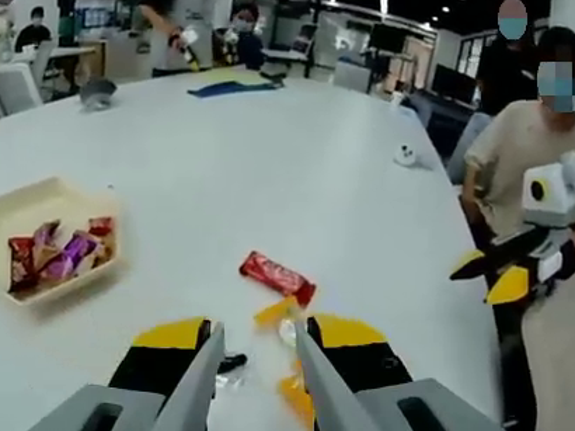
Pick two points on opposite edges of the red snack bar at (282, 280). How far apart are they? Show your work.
Physical span: about 8.2 cm
Edges: (244, 260), (311, 296)
Span in the image = sqrt((311 - 244)^2 + (296 - 260)^2) = 76 px
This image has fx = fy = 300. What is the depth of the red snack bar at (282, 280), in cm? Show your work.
Distance = focal length * physical span / span in the image = 300 * 8.2 / 76 = 32.4 cm
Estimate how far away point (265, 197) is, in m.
0.468
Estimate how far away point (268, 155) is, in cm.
61.6
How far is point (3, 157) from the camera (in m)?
0.446
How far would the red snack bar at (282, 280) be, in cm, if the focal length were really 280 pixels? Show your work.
Distance = focal length * physical span / span in the image = 280 * 8.2 / 76 = 30.2 cm
